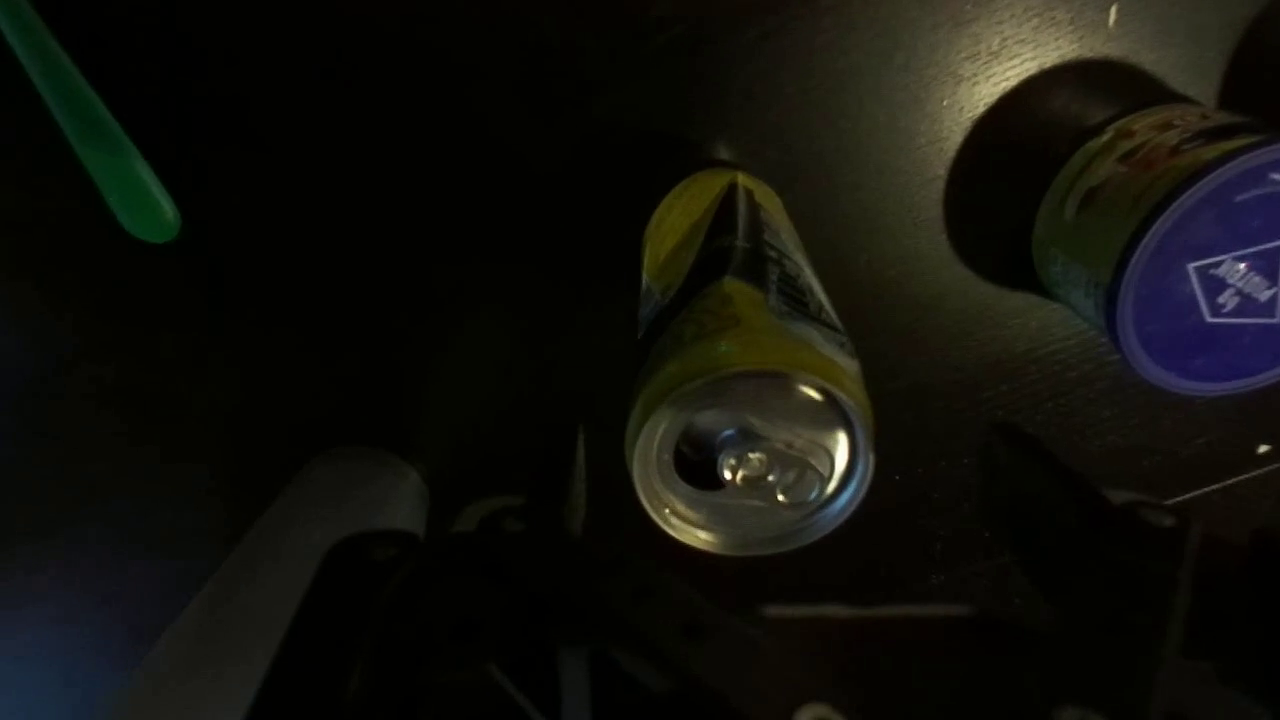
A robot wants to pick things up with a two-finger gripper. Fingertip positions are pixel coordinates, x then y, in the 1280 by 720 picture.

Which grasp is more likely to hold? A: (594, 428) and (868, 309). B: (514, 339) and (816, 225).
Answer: A

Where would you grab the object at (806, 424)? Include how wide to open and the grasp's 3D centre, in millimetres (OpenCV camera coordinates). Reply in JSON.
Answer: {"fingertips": [[587, 424], [892, 354]], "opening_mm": 80, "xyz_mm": [23, 7, 188]}

